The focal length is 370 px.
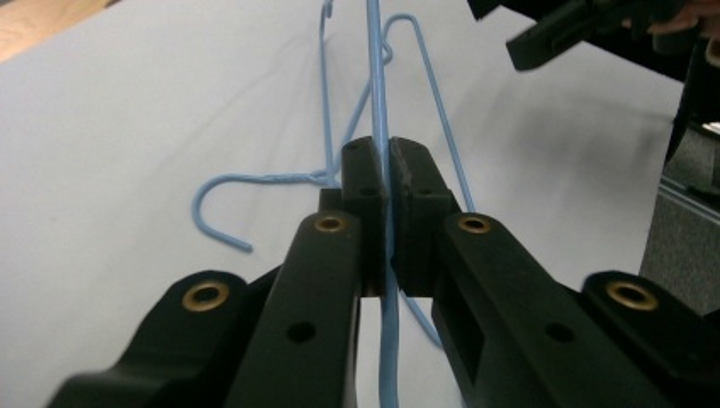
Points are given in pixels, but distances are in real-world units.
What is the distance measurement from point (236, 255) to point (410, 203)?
17.8cm

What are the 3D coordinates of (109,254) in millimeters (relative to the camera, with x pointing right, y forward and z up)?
(-154, 226, -32)

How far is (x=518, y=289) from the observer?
0.061m

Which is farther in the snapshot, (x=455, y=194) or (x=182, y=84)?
(x=182, y=84)

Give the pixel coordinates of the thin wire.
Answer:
(377, 77)

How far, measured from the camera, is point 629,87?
0.361 metres

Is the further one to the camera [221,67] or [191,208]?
[221,67]

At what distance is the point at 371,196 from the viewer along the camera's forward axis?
88mm

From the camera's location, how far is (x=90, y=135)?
0.268 meters

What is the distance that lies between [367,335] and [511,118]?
0.227m

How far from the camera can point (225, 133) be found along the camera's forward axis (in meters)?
0.282

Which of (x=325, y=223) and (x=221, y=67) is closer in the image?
(x=325, y=223)

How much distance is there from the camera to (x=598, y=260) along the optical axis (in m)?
0.264

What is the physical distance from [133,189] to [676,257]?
132.7 cm

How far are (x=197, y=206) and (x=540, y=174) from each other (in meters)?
0.263

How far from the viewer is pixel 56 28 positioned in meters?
0.346

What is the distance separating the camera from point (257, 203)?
256 millimetres

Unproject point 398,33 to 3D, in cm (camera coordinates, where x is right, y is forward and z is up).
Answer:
(4.0, 36.7, 17.0)
